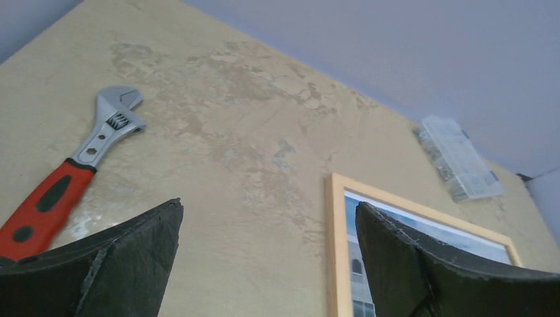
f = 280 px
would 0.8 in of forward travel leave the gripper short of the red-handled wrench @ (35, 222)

yep

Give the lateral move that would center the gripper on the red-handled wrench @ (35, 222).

It comes to 7.9 in left.

